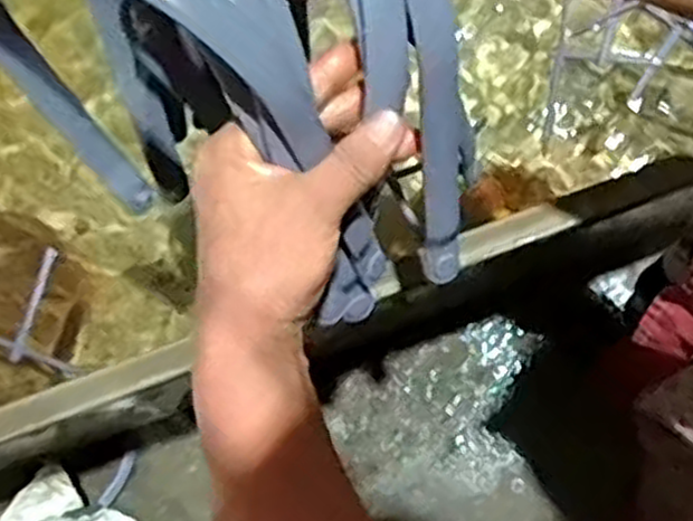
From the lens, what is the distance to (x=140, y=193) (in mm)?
503

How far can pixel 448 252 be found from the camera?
0.442 meters

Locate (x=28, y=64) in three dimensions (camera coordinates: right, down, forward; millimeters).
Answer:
(-148, -92, 421)

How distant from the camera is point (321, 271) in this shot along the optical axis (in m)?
0.349

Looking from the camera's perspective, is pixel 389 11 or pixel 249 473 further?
pixel 389 11

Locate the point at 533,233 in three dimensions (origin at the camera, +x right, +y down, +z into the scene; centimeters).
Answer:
(11.9, -1.7, 53.7)

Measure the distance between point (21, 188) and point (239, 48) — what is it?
55.6 centimetres

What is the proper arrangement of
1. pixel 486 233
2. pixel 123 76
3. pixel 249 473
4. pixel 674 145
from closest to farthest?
pixel 249 473, pixel 123 76, pixel 486 233, pixel 674 145

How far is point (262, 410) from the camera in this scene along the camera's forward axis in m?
0.332

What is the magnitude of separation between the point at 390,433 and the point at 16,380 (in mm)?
322

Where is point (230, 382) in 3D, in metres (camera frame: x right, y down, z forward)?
(-0.043, 0.046, 0.335)

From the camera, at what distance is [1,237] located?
0.811 meters

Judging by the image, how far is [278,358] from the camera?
13.77 inches

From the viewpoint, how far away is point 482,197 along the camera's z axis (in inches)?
30.18

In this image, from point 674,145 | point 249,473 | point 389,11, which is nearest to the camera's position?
point 249,473

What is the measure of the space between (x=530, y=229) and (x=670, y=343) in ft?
0.548

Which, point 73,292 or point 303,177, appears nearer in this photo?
point 303,177

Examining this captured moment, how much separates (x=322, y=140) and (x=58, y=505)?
53.6cm

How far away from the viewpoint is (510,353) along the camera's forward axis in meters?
0.799

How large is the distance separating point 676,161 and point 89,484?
23.53 inches

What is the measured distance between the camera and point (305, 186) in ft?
1.134

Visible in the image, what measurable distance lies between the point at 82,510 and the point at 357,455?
0.790ft

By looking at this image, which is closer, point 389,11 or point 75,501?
point 389,11
